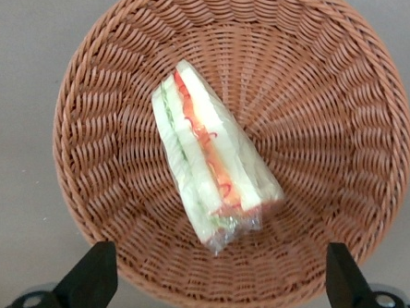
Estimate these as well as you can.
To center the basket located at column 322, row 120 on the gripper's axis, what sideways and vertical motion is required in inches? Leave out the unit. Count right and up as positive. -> (3.1, 1.5)
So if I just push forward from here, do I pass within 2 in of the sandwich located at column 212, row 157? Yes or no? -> yes
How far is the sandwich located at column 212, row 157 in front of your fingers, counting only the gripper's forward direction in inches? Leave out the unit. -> 3.3
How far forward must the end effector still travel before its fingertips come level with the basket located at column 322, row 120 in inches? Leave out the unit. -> 6.7
